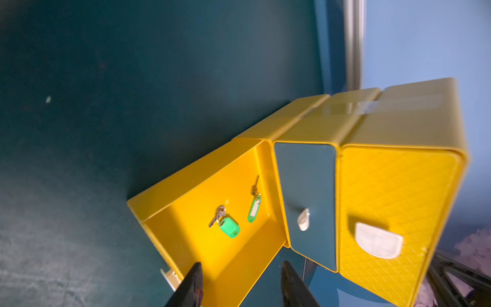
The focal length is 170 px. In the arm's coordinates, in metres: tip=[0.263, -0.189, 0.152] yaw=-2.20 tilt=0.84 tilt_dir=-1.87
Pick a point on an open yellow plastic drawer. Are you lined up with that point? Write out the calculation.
Open yellow plastic drawer: at (191, 186)
Where the gripper would land, going straight down: (151, 191)
Offset right in the image ≈ 0.016 m
Offset up in the image ≈ 0.015 m
Image right, in the arm's axes = (cos(yaw), sin(yaw)) = (cos(-2.20), sin(-2.20)) = (-0.589, -0.808)
Image up, in the arm's axes = (-sin(yaw), cos(yaw)) = (0.808, -0.589)
Move = offset right × image right + offset up × image up = 0.016 × (-0.589, -0.808) + 0.015 × (0.808, -0.589) = (0.003, -0.022) m
Target = tip + move = (0.263, -0.189) + (0.003, -0.022) = (0.266, -0.211) m
Distance to move = √(0.003² + (-0.022)²) = 0.022 m
Lined up (within 0.02 m)? 0.022 ≥ 0.02, so no
